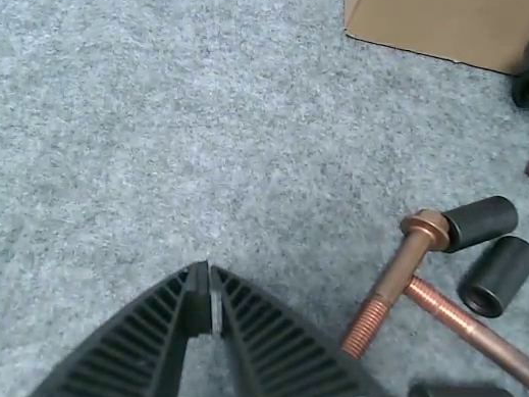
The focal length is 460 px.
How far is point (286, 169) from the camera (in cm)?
21.2
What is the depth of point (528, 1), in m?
0.220
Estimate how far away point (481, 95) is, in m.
0.256
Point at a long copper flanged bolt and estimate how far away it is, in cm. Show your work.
Position in the image: (425, 230)
Edge pixels: (342, 339), (440, 213)
Size in pixels = √((440 - 342)² + (339 - 213)²) = 160 px
True size ≈ 6.8 cm
Distance from the camera = focal length · true size / size in pixels = 460 · 6.8 / 160 = 19.6 cm
